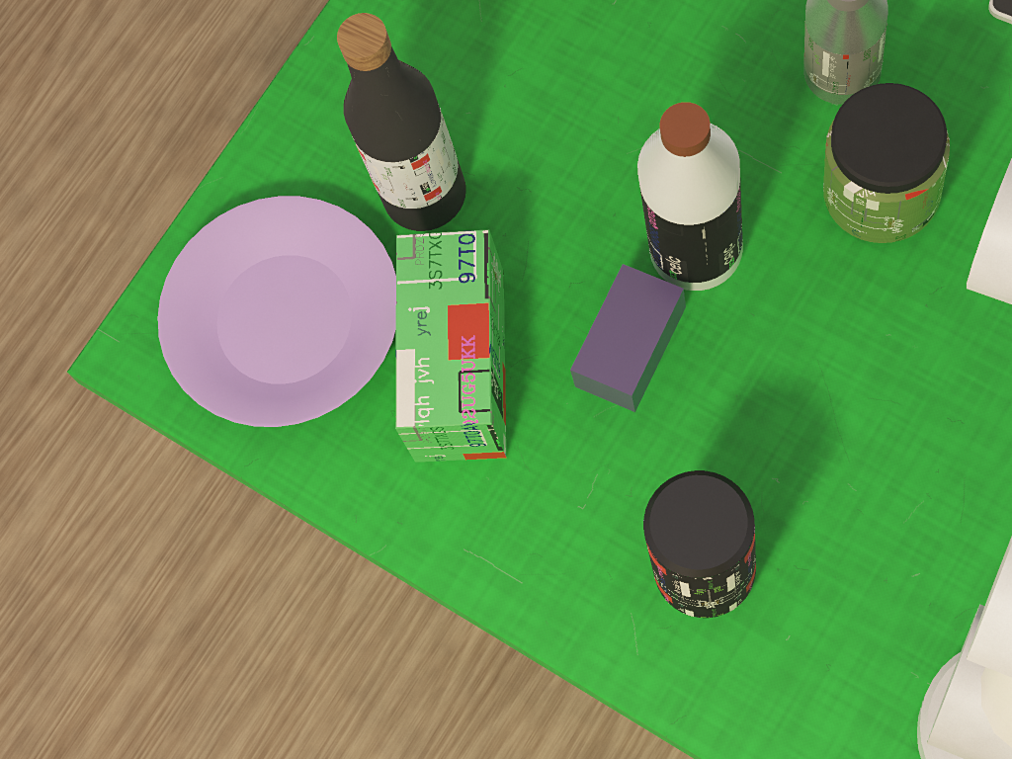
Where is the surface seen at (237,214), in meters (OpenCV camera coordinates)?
(-0.187, -0.115, 1.420)

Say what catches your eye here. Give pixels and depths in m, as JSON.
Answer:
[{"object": "box", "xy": [450, 346], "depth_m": 1.308}, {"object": "can", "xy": [701, 543], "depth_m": 1.201}]

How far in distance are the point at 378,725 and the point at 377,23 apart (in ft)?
3.21

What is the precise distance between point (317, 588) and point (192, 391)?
28.44 inches

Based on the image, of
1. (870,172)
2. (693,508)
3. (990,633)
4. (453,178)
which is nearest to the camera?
(990,633)

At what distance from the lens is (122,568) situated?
210.5 cm

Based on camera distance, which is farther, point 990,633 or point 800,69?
point 800,69

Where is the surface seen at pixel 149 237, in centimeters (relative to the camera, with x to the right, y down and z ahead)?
(-39.0, -15.5, 222.3)

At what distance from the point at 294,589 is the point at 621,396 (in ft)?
2.68

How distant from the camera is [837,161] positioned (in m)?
1.31

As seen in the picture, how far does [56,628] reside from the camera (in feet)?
6.87

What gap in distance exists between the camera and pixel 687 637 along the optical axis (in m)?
1.31

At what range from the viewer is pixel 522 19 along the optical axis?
4.808 ft

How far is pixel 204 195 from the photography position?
57.17 inches

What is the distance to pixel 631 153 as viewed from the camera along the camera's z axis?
1.42 metres

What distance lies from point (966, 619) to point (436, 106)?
0.47m

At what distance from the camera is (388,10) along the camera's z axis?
148.2cm

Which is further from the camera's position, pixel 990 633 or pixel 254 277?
pixel 254 277
